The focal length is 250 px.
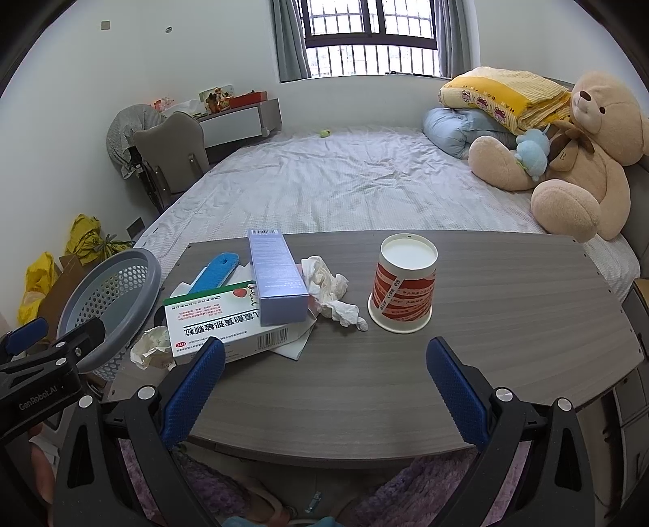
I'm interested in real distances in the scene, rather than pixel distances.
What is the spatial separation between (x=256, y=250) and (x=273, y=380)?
0.140 m

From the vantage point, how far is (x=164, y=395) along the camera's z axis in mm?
65

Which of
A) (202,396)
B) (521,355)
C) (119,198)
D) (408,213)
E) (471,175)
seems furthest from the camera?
(119,198)

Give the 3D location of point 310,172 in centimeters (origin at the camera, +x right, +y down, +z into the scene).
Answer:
(-5.7, -38.4, 86.1)

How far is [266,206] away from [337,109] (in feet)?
4.135

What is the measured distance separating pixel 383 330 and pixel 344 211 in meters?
0.432

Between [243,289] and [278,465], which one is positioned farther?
[278,465]

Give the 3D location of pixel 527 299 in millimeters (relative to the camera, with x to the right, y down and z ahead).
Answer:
(267, 30, 249)

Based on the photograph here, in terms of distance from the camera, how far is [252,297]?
252mm

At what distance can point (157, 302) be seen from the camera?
1.036 ft

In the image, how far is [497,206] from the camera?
61.4 cm

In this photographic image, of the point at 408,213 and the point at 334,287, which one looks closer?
the point at 334,287

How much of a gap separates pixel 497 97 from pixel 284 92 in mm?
1366

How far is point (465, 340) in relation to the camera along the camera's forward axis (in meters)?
0.227

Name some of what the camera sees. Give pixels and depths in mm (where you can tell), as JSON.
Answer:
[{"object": "grey perforated basket", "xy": [109, 300]}, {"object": "grey wooden table", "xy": [506, 324], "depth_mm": 230}, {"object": "teddy bear", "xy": [575, 162]}, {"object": "bed", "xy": [344, 182], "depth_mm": 762}, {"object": "crumpled tissue", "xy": [330, 294], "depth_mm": 272}, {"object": "lilac carton", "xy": [276, 279], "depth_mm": 227}]

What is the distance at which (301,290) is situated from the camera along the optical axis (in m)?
0.220

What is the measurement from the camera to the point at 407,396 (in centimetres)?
19.7

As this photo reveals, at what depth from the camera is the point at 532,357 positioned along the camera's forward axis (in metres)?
0.193
